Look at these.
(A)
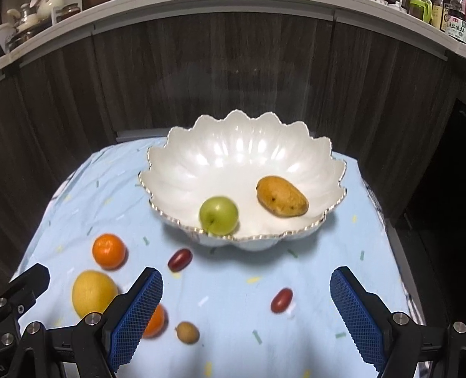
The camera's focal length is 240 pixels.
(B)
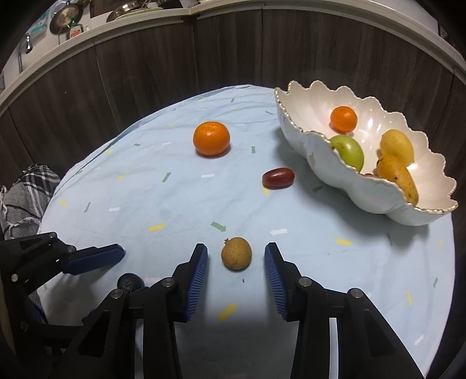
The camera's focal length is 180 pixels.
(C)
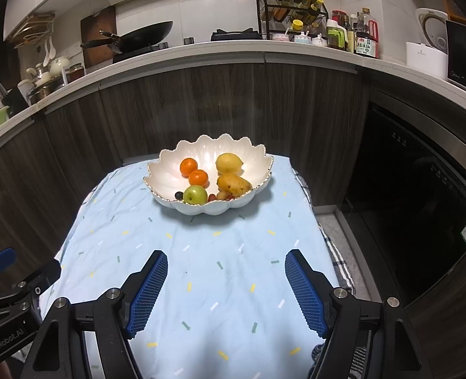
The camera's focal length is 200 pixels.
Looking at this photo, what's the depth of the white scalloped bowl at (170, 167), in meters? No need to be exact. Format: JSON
{"result_m": 0.50}
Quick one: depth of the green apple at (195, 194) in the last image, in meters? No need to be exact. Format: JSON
{"result_m": 0.38}
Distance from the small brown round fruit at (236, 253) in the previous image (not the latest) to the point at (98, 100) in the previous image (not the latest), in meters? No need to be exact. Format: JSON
{"result_m": 0.74}
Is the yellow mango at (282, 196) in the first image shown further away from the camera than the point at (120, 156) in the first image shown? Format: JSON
{"result": false}
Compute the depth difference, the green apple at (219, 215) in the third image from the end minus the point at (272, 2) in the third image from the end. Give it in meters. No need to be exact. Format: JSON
{"result_m": -0.12}
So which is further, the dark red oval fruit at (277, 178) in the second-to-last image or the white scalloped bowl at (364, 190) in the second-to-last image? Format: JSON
{"result": "dark red oval fruit"}
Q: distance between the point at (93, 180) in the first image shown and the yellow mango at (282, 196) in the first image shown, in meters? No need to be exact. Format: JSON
{"result_m": 0.34}
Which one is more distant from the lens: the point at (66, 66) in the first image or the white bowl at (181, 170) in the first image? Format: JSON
{"result": "point at (66, 66) in the first image"}
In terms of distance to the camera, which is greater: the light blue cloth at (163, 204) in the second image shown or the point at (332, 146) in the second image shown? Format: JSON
{"result": "light blue cloth at (163, 204) in the second image shown"}
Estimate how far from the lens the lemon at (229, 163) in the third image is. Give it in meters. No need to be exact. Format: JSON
{"result_m": 0.46}
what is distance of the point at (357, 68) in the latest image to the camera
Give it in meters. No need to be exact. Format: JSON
{"result_m": 0.53}
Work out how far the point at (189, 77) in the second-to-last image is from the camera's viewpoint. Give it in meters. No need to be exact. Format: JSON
{"result_m": 0.70}
